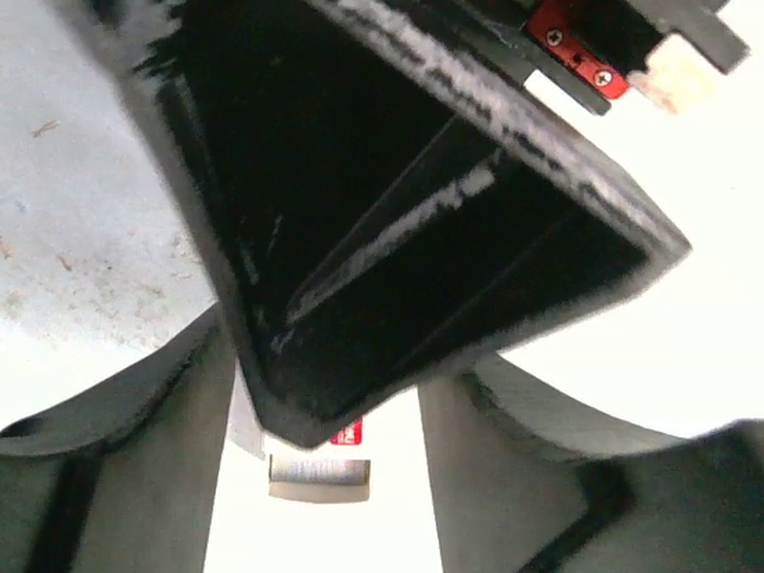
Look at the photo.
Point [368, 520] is 0.00m above the tabletop.
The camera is 0.16m above the tabletop.
